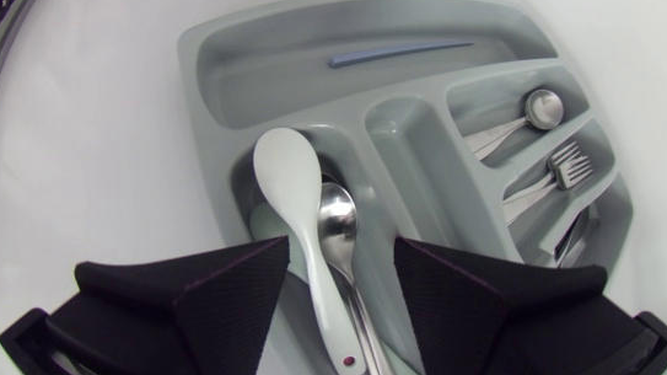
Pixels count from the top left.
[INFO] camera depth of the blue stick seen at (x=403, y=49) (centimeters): 20
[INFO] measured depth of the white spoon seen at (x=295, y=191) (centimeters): 11
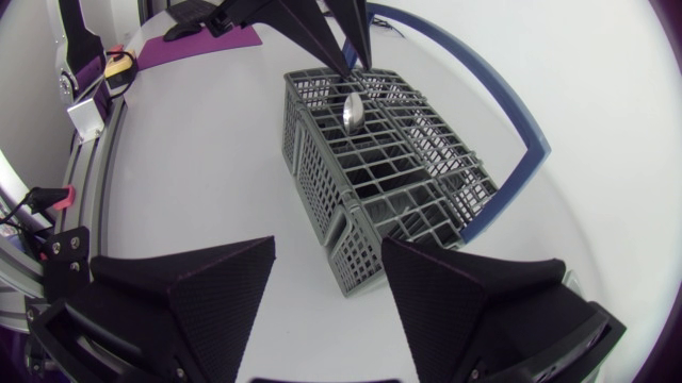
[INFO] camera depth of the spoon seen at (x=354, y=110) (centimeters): 19
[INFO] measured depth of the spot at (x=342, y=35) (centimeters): 66
